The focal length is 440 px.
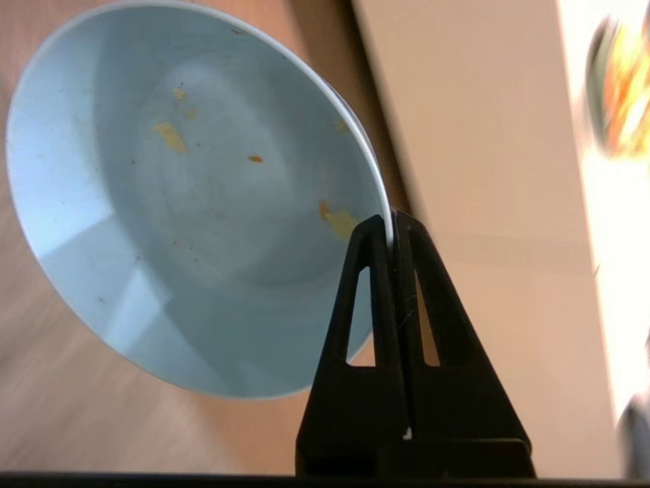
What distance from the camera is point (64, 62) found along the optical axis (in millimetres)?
122

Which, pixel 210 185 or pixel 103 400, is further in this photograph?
pixel 103 400

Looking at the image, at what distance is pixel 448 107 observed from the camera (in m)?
0.631

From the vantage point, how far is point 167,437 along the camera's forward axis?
646 mm

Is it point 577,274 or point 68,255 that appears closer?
point 68,255

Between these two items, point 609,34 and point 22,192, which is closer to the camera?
point 22,192

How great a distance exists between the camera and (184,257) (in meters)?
0.176

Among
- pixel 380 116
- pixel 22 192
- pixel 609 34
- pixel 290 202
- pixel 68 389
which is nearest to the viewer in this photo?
pixel 22 192

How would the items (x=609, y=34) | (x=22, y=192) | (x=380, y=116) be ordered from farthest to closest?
(x=380, y=116) → (x=609, y=34) → (x=22, y=192)

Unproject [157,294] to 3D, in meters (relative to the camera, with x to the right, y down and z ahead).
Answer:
(-0.063, 0.019, 0.169)

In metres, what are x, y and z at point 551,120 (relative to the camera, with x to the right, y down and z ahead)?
(0.281, -0.153, 0.521)

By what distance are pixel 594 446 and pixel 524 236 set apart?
418mm

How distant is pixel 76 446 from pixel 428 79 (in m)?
0.693

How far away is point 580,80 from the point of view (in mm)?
481

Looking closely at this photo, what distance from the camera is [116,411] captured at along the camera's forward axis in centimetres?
60.2

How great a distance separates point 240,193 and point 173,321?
5.4cm

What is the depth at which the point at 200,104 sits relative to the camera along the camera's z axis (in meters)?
0.151

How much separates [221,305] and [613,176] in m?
0.583

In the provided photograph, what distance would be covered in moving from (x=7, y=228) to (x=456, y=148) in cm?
59.6

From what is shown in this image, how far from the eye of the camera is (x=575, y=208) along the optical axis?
1.803 ft

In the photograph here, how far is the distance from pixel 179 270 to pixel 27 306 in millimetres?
473

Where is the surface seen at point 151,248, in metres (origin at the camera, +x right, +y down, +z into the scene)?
(-0.066, 0.002, 0.171)

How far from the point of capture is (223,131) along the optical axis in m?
0.156
